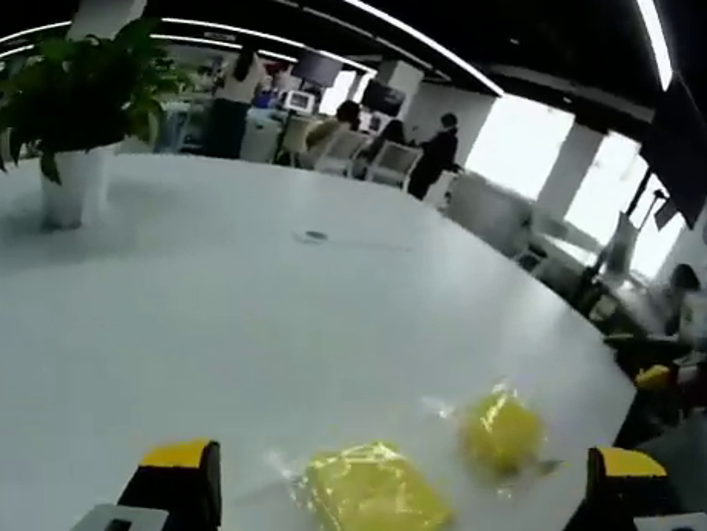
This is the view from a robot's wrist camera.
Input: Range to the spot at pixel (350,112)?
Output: Estimated at 101.9 in.
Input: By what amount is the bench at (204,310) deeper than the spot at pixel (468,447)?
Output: Close to 2.7 in.
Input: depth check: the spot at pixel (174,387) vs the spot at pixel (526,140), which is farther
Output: It's the spot at pixel (526,140).
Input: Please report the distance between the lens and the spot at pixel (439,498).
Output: Estimated at 6.9 in.
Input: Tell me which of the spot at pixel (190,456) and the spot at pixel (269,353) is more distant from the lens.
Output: The spot at pixel (269,353), by depth.
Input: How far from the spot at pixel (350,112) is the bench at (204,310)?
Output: ~103.7 in
